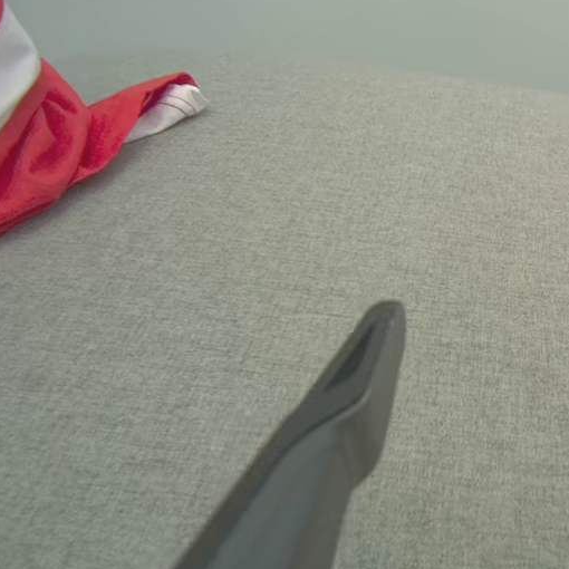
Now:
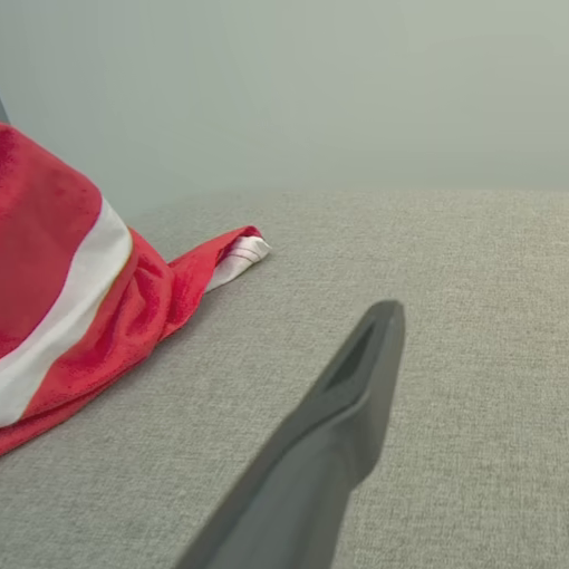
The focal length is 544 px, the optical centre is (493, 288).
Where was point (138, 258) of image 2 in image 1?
[48, 89]
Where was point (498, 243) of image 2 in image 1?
[467, 127]
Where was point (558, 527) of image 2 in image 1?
[518, 408]
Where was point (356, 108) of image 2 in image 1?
out of view
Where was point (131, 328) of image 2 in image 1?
[36, 164]
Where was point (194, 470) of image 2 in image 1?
[107, 324]
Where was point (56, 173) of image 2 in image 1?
out of view
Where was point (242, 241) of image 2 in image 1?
[174, 88]
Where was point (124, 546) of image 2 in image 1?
[19, 399]
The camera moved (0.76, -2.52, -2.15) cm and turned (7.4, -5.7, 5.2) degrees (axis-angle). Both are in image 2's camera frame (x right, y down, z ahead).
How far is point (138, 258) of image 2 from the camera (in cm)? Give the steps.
Same point in image 1: (48, 89)
Lens distortion: too large to triangulate
Estimated depth ≈ 29.1 cm
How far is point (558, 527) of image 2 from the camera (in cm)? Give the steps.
Same point in image 1: (518, 408)
Lens distortion: small
Corrected for the turn = (518, 408) rotated by (-7.4, 5.7, -5.2) degrees = (589, 481)
Parallax in y = 481 − 527 = -46 px
Pixels from centre = 481 − 288 = 193 px
Depth = (focal length × move down − pixels from centre × move ahead) / parallax = (544 × (-2.52) − 193 × (-2.15)) / (-46) = (-1370.88 − (-414.95)) / (-46) = -955.93 / (-46) = 20.8 cm
